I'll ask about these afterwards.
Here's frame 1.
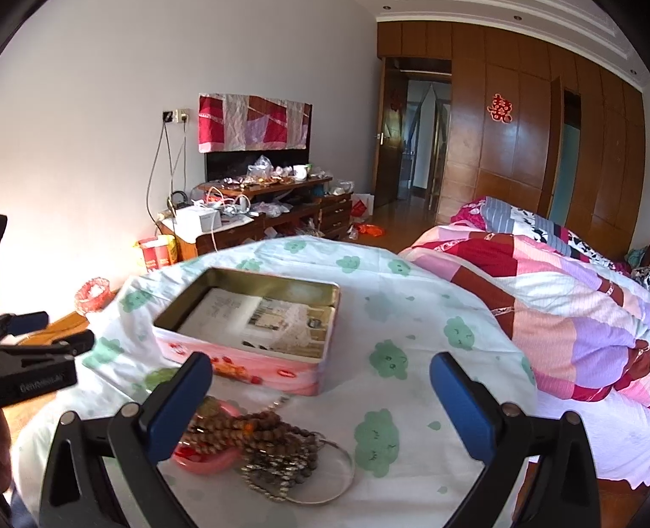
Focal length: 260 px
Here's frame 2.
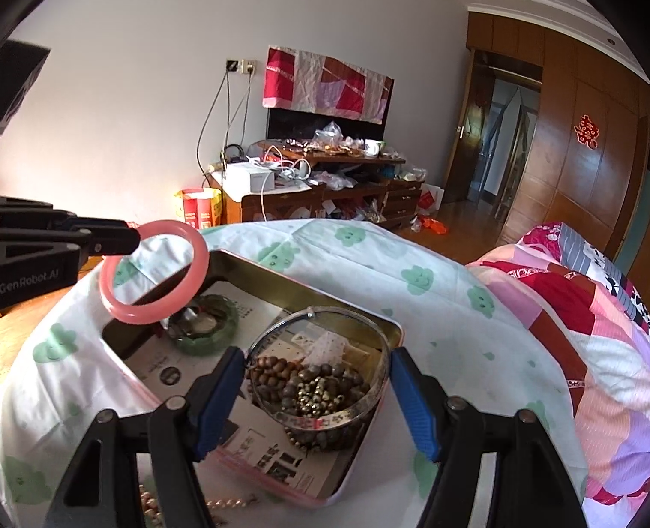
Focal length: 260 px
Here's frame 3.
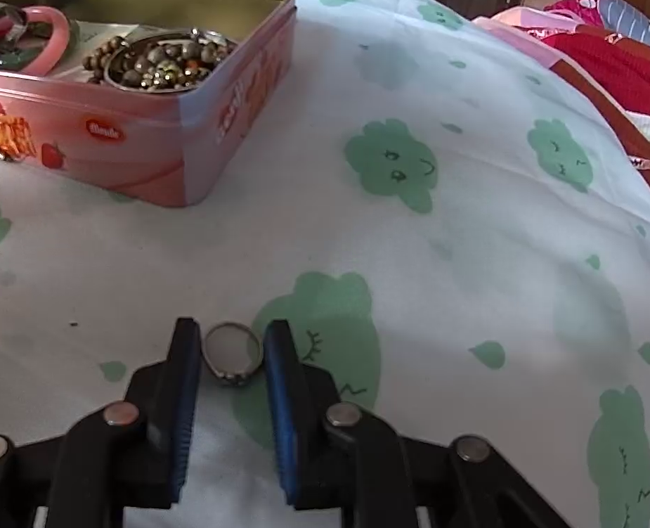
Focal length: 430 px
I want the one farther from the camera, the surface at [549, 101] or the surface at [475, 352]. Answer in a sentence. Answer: Measured from the camera, the farther of the surface at [549, 101] and the surface at [475, 352] is the surface at [549, 101].
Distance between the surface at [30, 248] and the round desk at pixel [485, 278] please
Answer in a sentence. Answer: The distance separating the surface at [30, 248] and the round desk at pixel [485, 278] is roughly 0.17m.
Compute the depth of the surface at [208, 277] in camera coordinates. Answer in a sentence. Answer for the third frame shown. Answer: The estimated depth of the surface at [208, 277] from the camera is 0.14m.
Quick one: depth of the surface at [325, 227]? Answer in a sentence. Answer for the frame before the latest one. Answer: From where the picture was taken, the surface at [325, 227] is about 0.40m away.
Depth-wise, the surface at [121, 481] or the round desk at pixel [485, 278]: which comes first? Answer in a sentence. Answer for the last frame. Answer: Of the surface at [121, 481] and the round desk at pixel [485, 278], the one in front from the camera's view is the surface at [121, 481].
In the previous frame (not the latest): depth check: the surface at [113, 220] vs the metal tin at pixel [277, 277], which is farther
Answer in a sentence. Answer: Of the surface at [113, 220] and the metal tin at pixel [277, 277], the one farther from the camera is the metal tin at pixel [277, 277].
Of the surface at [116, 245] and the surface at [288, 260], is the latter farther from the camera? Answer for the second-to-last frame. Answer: yes
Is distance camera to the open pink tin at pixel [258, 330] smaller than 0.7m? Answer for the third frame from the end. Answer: yes
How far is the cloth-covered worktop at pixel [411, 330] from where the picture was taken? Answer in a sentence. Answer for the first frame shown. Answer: In camera coordinates, the cloth-covered worktop at pixel [411, 330] has a depth of 0.33m.
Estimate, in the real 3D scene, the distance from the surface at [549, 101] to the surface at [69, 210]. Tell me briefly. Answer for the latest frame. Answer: Straight-line distance, the surface at [549, 101] to the surface at [69, 210]: 0.30m.
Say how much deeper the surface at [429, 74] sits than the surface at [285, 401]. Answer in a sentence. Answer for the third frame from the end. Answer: The range offset of the surface at [429, 74] beyond the surface at [285, 401] is 2.37m.
